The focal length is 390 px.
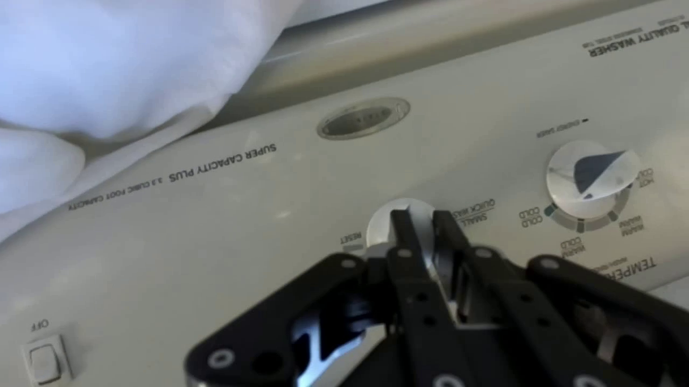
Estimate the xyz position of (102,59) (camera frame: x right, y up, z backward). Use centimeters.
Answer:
(-9.2, 5.1, -14.8)

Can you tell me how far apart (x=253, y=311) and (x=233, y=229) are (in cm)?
9.6

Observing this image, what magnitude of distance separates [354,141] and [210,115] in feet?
0.244

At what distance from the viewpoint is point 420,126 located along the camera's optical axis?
0.204m

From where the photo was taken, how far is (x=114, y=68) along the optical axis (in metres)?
0.155

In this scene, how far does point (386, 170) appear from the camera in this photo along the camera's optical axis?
0.198 m

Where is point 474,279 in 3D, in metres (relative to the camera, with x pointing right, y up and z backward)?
(0.037, -0.025, -0.116)

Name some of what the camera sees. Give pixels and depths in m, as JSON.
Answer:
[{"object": "small switch", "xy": [46, 363], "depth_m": 0.172}, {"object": "pointer knob", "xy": [590, 177], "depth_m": 0.182}]

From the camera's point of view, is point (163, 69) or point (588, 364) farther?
point (163, 69)

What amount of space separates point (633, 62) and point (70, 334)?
313mm

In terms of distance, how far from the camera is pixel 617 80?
0.703ft

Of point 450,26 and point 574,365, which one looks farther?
point 450,26

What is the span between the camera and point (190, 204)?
189mm

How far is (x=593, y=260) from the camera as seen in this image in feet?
0.653

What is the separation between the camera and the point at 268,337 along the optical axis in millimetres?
90

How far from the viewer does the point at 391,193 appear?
7.70 inches

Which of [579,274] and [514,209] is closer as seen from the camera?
[579,274]

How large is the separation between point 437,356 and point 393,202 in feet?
0.392
